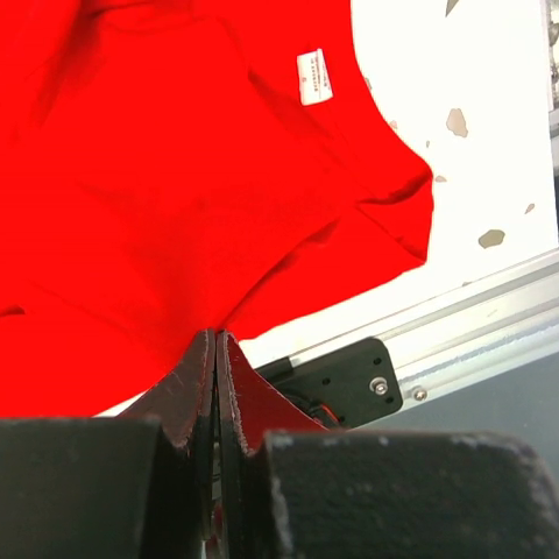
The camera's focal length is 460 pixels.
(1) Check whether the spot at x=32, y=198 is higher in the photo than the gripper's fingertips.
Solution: Yes.
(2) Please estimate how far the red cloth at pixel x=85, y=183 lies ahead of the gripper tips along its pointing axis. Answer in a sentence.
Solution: The along-axis distance from the fingertips to the red cloth at pixel x=85, y=183 works out to 5.3in.
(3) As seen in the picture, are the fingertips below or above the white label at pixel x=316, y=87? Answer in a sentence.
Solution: The fingertips appear below the white label at pixel x=316, y=87 in the picture.
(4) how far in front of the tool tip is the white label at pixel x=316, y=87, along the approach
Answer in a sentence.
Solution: The forward distance from the fingertips along the gripper's pointing direction to the white label at pixel x=316, y=87 is 6.4in.
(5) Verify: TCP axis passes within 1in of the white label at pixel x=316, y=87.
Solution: No.
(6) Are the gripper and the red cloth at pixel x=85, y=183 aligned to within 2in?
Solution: No.
